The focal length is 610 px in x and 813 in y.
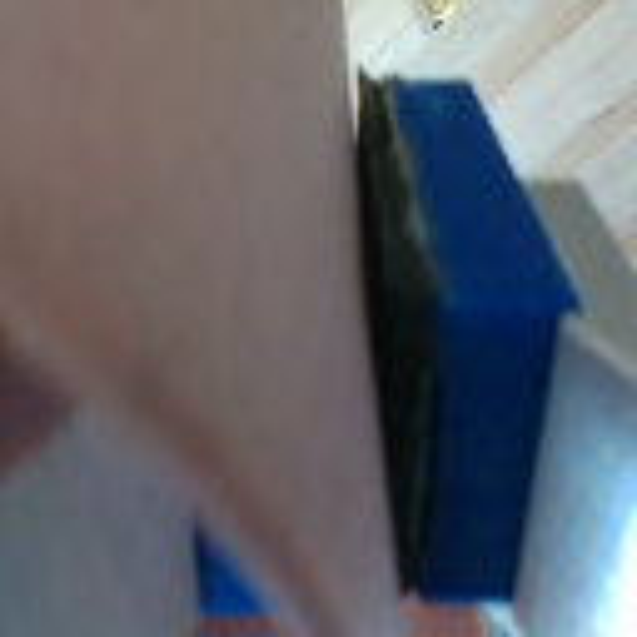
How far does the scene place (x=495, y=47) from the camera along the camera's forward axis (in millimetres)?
626

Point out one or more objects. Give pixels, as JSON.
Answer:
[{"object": "pale pink recepticle", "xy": [176, 276]}]

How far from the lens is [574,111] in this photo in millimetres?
642

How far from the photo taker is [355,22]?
2.063 feet

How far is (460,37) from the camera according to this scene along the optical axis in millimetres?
626

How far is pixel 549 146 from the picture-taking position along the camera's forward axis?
0.655 m

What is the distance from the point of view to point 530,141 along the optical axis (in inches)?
25.75

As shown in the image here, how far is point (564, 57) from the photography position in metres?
0.625

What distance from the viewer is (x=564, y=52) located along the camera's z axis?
0.623 m
